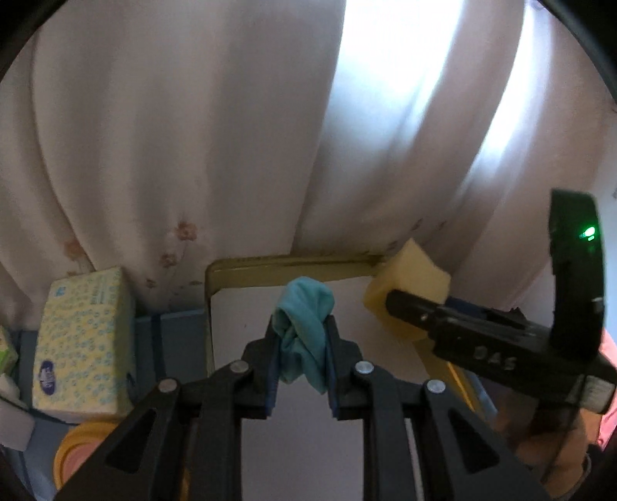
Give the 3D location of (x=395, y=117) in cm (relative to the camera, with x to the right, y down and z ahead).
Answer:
(7.0, -11.0, 14.3)

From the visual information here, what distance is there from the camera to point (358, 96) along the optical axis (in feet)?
0.409

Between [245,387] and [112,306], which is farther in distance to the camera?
[112,306]

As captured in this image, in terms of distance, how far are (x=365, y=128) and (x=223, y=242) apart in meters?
0.141

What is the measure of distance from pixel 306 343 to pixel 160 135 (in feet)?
0.445

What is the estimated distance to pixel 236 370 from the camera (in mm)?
75

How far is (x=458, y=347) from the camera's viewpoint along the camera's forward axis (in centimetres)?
9.7

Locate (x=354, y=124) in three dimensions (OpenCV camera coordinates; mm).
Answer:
(37, -96, 141)

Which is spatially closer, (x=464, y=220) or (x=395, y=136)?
(x=395, y=136)

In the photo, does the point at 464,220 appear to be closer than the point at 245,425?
No

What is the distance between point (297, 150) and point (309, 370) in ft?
0.410

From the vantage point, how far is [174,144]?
0.110 metres

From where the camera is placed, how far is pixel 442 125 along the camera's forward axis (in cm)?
14.8

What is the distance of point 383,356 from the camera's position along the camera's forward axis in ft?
0.676

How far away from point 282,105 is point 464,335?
156 mm

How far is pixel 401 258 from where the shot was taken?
170mm

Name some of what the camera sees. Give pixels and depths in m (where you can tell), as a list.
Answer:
- sponge (408, 270): 0.165 m
- yellow round container (85, 443)
- bunched teal cloth (305, 308): 0.099 m
- pale curtain (231, 135): 0.117 m
- yellow patterned tissue box (82, 347)
- gold-rimmed tray (270, 266): 0.221 m

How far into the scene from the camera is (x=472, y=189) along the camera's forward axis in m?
0.235
